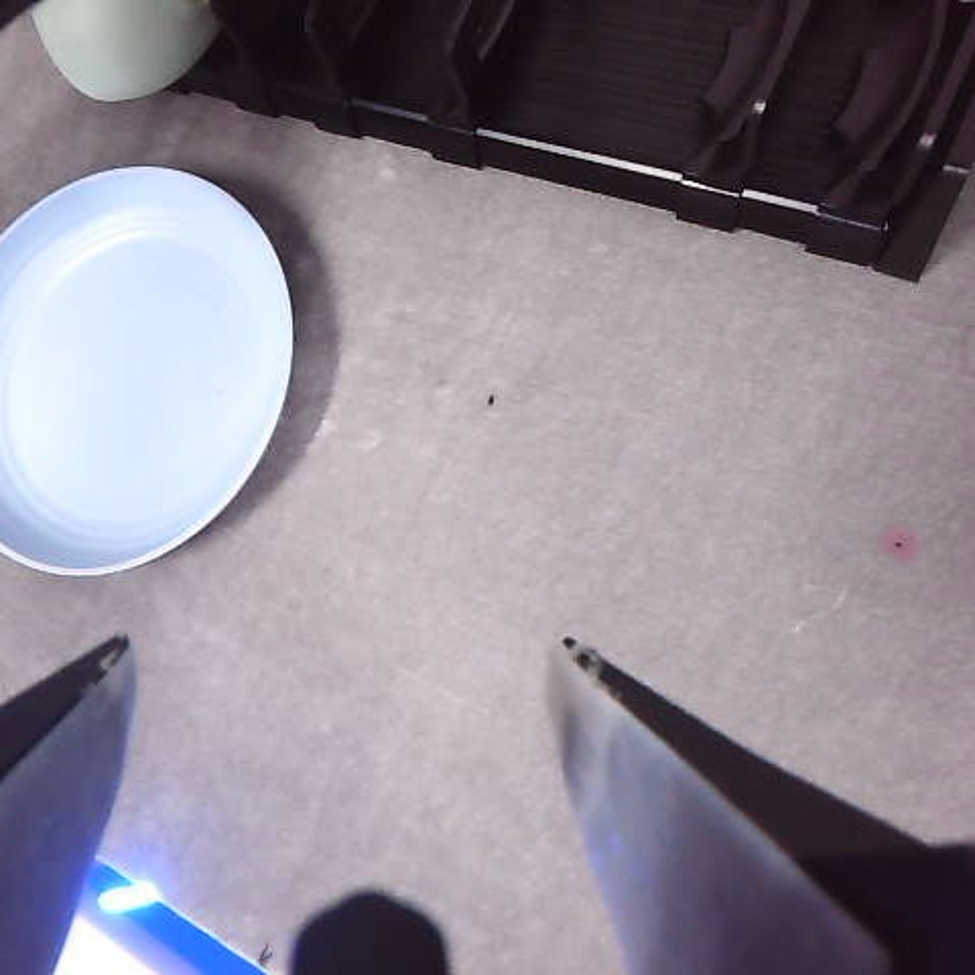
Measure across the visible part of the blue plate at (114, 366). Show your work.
Real size ≈ 20.2 cm
Edge pixels: (18, 561), (208, 181)
Apparent size = √((208 - 18)² + (561 - 181)²) = 425 px
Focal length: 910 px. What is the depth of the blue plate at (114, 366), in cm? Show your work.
Distance from the camera = focal length × real size / apparent size = 910 × 20.2 / 425 = 43.3 cm
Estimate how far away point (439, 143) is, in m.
0.411
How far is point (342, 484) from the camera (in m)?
0.410
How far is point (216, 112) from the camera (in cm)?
47.3
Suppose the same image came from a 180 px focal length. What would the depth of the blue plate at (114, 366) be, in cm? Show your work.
Distance from the camera = focal length × real size / apparent size = 180 × 20.2 / 425 = 8.6 cm
